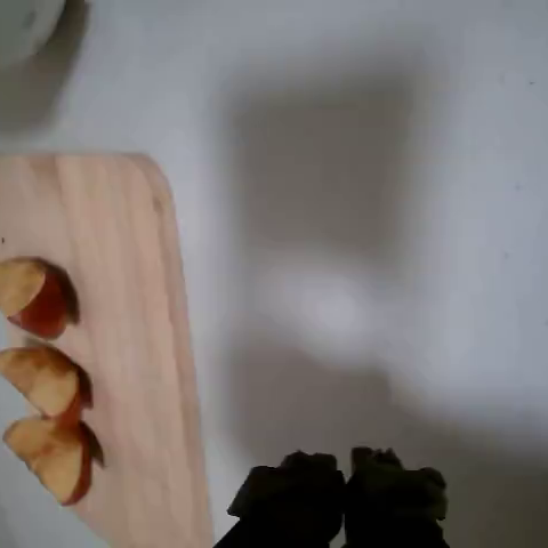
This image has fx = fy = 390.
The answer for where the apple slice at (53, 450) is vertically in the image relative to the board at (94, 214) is down.
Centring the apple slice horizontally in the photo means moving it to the right.
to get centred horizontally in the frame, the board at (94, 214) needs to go right.
